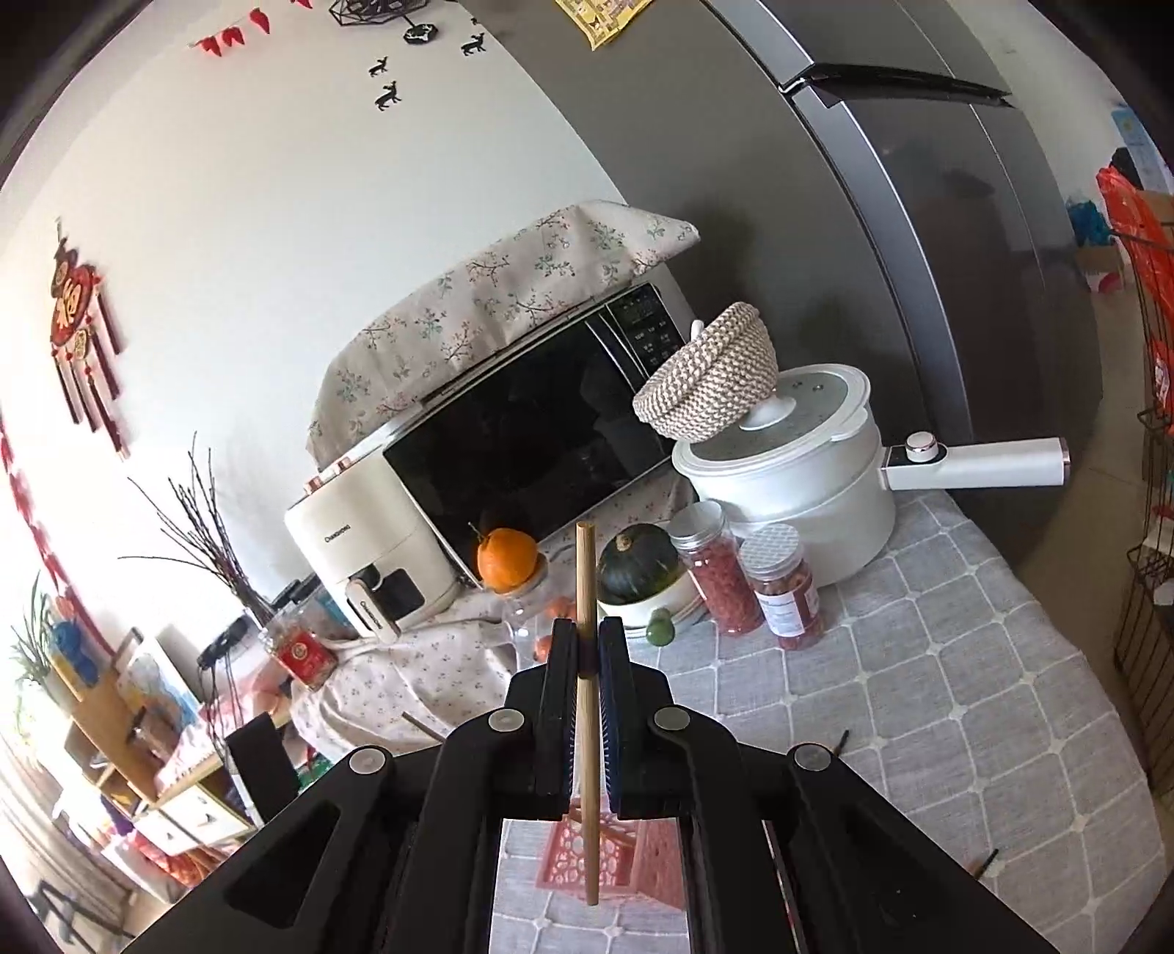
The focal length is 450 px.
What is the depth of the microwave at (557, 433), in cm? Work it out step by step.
Physical size ≈ 25.8 cm
Edge pixels: (505, 348), (600, 502)
Apparent size = √((600 - 505)² + (502 - 348)²) = 181 px
Distance from the camera = focal length · physical size / apparent size = 450 · 25.8 / 181 = 64.1 cm
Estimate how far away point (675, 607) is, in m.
0.486
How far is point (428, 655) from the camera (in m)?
0.674
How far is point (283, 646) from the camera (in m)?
0.677
